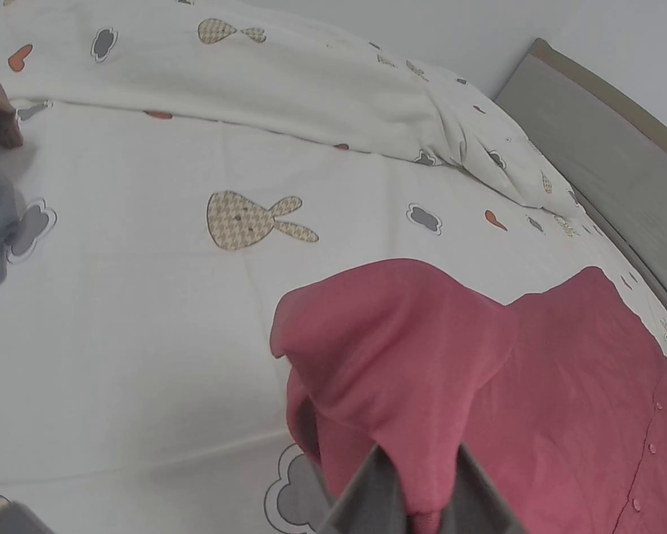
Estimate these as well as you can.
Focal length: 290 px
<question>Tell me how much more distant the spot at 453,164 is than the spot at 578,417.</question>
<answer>My estimate is 27.0 cm.</answer>
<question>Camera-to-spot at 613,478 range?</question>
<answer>About 13.5 cm from the camera.</answer>
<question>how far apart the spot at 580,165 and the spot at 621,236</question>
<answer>29.0 cm</answer>
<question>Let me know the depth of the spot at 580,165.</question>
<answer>About 75.1 cm from the camera.</answer>
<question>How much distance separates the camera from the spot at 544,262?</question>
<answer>I'd estimate 34.9 cm.</answer>
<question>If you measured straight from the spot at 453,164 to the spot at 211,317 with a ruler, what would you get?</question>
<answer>Best guess: 43.1 cm.</answer>
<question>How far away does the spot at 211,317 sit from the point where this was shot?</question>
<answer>Around 16.2 cm.</answer>
